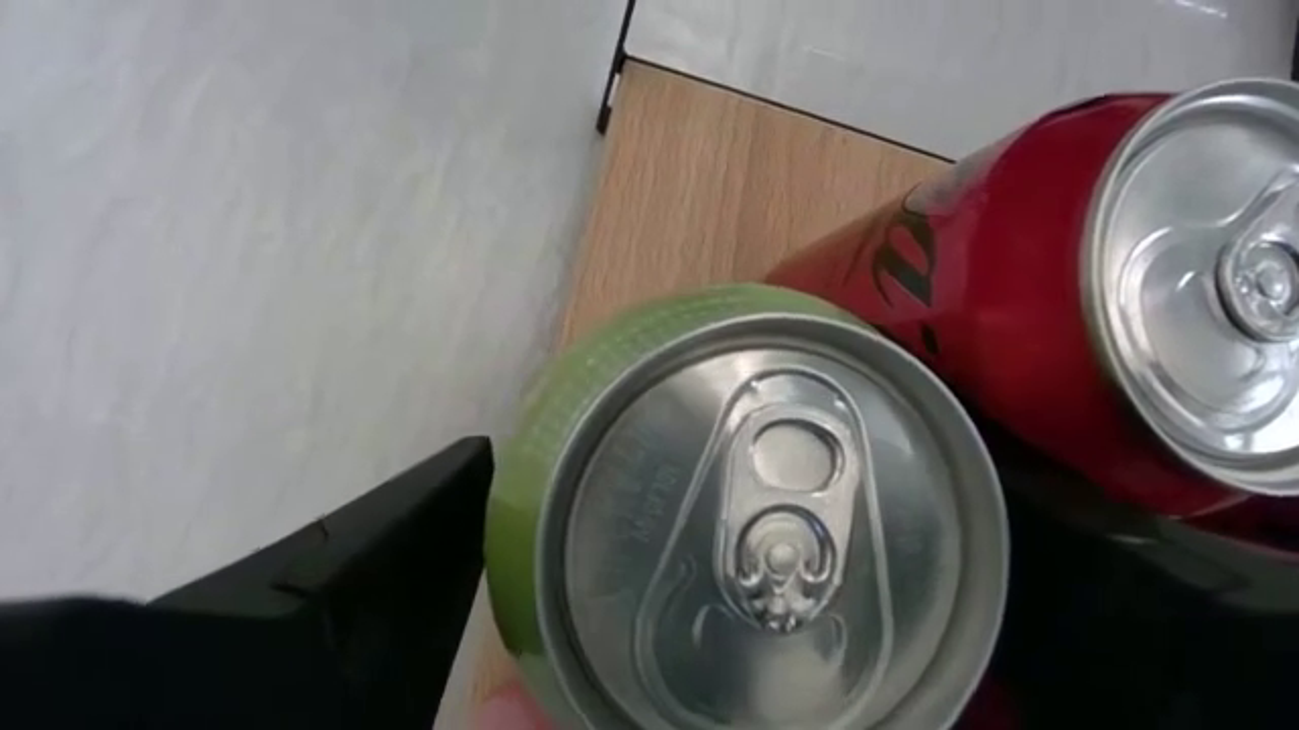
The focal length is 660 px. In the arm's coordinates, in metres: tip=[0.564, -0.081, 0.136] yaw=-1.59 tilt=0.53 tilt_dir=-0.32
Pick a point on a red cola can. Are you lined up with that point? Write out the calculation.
Red cola can: at (1056, 286)
Going straight down, the gripper lands at: (712, 479)
Gap right in the picture ≈ 0.039 m
Gap up in the picture ≈ 0.026 m
Picture right, in the arm's axes = (cos(yaw), sin(yaw)) = (cos(-1.59), sin(-1.59)) = (-0.019, -1.000)
Picture up, in the arm's axes = (-sin(yaw), cos(yaw)) = (1.000, -0.019)
Move = gap right × picture right + gap up × picture up = 0.039 × (-0.019, -1.000) + 0.026 × (1.000, -0.019) = (0.025, -0.039) m
New position = tip + move = (0.564, -0.081) + (0.025, -0.039) = (0.589, -0.120) m
Distance to move = √(0.025² + (-0.039)²) = 0.046 m
Lined up (within 0.02 m)? 0.046 ≥ 0.02, so no
